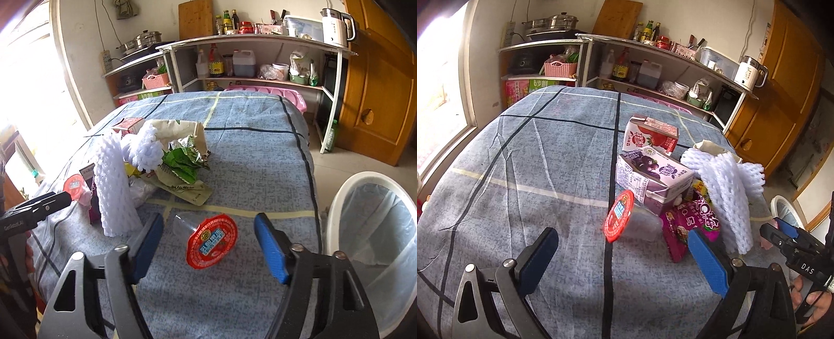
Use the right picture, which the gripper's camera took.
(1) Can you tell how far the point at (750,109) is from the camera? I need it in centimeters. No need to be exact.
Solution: 84
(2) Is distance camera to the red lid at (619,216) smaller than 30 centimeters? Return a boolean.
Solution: true
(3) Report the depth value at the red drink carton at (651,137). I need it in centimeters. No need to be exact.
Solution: 21
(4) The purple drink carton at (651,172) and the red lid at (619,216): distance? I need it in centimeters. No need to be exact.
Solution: 5
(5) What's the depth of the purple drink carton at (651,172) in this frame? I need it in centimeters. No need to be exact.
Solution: 15
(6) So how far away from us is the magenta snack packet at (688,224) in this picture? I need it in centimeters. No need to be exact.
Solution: 14
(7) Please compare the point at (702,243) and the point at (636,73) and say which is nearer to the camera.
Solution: point at (702,243)
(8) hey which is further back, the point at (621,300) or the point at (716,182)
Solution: point at (716,182)
